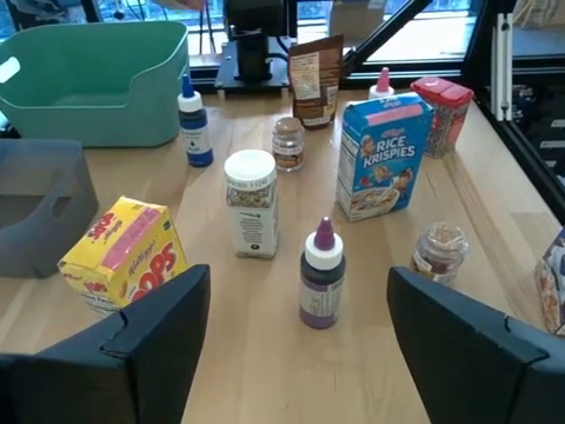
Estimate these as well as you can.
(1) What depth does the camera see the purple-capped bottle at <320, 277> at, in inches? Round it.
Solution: Around 11 in.
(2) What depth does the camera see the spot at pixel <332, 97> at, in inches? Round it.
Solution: Around 22 in.
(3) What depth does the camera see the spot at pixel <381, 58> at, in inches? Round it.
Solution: Around 27 in.
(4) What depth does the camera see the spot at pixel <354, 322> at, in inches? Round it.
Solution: Around 14 in.
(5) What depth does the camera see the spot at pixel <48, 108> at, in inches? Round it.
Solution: Around 19 in.
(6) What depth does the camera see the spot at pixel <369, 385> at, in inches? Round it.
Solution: Around 12 in.
